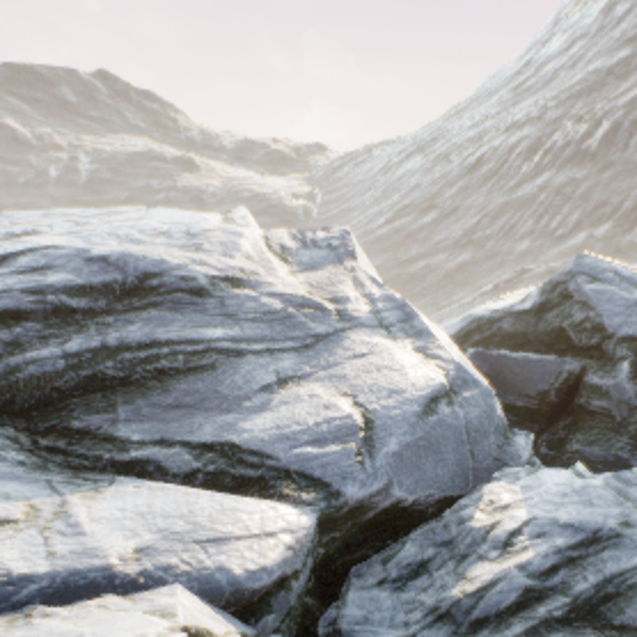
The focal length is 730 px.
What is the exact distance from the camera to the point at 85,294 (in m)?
14.3

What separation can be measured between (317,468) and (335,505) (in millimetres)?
684

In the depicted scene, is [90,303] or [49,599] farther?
[90,303]

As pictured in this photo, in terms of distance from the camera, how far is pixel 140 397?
507 inches

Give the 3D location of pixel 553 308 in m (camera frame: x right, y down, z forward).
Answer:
(6.16, -0.16, 19.00)

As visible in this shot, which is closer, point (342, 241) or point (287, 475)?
point (287, 475)

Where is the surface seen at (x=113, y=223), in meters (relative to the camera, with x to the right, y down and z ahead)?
(-4.63, -2.00, 17.79)

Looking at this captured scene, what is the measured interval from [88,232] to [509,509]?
10978mm

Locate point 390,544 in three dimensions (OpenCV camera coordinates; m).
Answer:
(1.20, 3.78, 11.67)

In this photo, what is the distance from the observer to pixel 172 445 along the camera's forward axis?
11531 mm

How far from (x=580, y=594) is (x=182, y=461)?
628 cm

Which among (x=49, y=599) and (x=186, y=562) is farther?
(x=186, y=562)

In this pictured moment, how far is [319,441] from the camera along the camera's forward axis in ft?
37.8

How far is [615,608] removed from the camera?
382 inches

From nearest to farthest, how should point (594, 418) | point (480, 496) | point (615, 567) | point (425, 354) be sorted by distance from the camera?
point (615, 567) < point (480, 496) < point (425, 354) < point (594, 418)

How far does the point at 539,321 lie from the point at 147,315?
10429mm

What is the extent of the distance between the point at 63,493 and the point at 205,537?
2.56 meters

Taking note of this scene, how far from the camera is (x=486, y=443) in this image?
13.3m

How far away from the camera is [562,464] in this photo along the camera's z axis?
55.3 ft

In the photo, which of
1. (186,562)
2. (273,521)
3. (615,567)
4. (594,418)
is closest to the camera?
(186,562)

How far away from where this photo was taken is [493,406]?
45.8 ft

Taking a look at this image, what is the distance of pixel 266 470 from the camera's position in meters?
10.9

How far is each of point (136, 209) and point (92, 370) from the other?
24.8 ft
